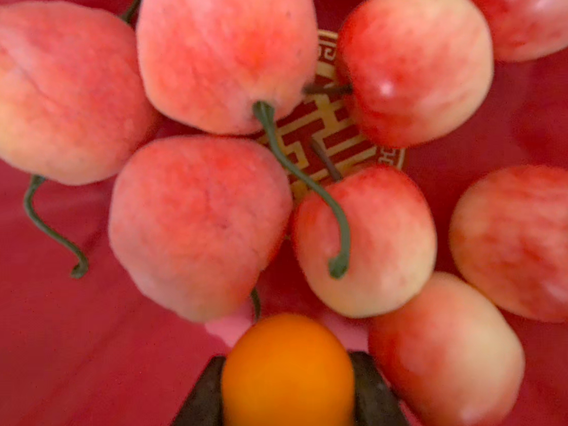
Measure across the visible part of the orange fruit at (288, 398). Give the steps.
Real size ≈ 2.9 cm
Endpoints: (222, 398), (354, 398)
Apparent size = 354 - 222 = 132 px
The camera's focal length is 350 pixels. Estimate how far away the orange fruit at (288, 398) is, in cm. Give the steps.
Distance = focal length · real size / apparent size = 350 · 2.9 / 132 = 7.7 cm
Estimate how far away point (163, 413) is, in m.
0.101
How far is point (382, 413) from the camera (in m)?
0.071
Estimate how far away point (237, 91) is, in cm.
7.2
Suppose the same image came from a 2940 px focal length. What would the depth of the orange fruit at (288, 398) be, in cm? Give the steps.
Distance = focal length · real size / apparent size = 2940 · 2.9 / 132 = 64.6 cm
